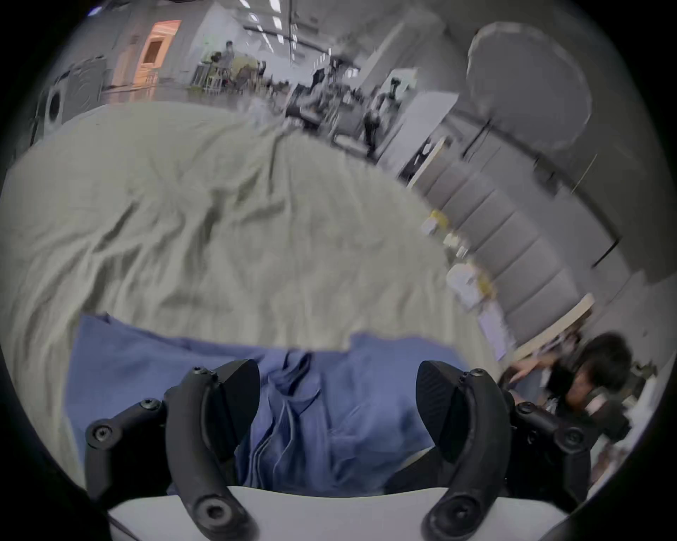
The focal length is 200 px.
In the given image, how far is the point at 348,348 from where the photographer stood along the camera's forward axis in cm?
22.0

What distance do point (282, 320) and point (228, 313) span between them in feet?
0.175

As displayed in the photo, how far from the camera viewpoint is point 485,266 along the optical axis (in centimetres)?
78.2

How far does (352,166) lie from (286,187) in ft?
1.138

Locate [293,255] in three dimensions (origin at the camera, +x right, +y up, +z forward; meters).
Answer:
(-0.055, 0.019, 0.239)

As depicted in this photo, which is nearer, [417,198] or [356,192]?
[356,192]

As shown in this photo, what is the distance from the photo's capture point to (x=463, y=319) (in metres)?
0.502

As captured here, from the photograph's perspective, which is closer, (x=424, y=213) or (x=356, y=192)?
(x=356, y=192)

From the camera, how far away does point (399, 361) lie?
0.245 meters

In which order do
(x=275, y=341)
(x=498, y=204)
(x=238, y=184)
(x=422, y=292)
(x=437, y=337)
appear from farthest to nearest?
(x=498, y=204) → (x=422, y=292) → (x=437, y=337) → (x=238, y=184) → (x=275, y=341)

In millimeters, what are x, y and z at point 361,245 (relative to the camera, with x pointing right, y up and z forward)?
(39, 45, 346)

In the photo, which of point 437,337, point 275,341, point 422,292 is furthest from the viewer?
point 422,292

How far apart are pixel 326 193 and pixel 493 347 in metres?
0.776

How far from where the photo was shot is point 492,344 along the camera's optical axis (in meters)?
0.575

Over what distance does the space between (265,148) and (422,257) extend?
18.28 inches

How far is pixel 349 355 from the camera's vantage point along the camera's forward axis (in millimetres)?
216

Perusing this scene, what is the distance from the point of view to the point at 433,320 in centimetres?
38.1

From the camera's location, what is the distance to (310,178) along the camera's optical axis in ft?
1.198

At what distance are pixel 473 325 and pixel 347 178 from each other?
1.904 ft

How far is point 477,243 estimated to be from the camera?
2.756 ft

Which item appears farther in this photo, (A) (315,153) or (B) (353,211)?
(A) (315,153)

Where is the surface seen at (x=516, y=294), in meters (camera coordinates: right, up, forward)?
(0.748, -0.098, 0.628)

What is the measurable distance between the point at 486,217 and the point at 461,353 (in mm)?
782
